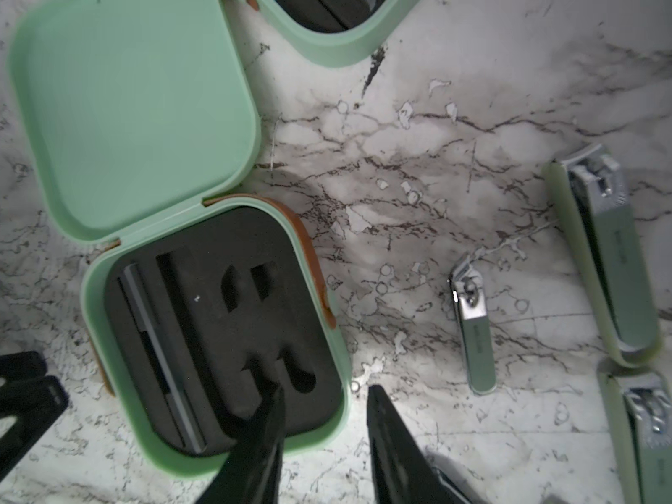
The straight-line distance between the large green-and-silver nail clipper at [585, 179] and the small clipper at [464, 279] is 5.5 cm.
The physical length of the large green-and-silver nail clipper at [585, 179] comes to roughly 8.7 cm.
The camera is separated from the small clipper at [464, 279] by 11.7 cm.
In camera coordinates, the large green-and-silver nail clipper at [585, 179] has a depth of 10.5 cm.
